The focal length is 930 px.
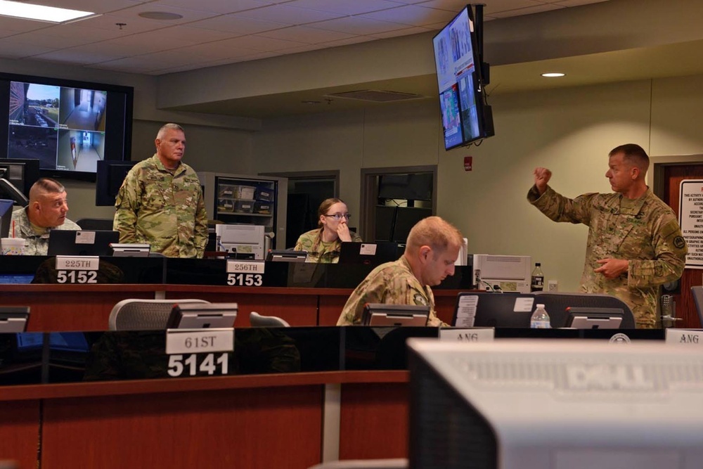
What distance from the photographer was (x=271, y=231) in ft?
35.3

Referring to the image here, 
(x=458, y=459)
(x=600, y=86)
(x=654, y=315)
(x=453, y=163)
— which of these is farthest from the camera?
(x=453, y=163)

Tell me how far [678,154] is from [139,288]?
4.34m

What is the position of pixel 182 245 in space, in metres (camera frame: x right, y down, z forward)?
(-1.12, 0.07, 6.16)

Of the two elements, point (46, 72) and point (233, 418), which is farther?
point (46, 72)

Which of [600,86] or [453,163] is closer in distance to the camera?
[600,86]

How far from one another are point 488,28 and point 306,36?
1717 millimetres

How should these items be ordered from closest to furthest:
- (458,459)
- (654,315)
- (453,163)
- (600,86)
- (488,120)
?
(458,459) < (654,315) < (488,120) < (600,86) < (453,163)

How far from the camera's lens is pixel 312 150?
10.7 meters

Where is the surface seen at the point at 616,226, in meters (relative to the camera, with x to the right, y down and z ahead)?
(1.35, -0.04, 4.73)

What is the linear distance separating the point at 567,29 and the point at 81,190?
234 inches

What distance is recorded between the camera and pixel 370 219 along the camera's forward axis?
9.99 m

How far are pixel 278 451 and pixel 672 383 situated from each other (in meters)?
1.90

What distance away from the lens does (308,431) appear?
8.18ft

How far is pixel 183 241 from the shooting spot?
617cm

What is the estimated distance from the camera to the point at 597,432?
57cm

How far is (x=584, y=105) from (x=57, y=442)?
21.3 ft

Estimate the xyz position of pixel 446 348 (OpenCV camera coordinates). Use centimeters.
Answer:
(7, 8, 67)

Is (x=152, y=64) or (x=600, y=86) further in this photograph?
(x=152, y=64)

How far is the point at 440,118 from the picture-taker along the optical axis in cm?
927

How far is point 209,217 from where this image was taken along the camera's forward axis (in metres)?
10.2

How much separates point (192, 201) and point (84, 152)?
4332mm

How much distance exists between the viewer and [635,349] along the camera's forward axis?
678 millimetres
